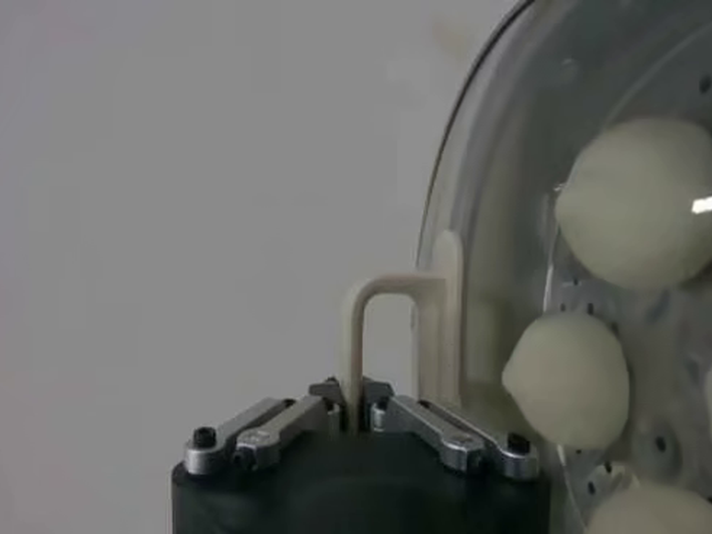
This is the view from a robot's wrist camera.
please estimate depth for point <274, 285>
50.0cm
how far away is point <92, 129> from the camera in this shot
50.0cm
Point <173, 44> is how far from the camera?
51.8cm
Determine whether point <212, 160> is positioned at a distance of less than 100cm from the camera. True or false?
true
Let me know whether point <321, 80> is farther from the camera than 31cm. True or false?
true
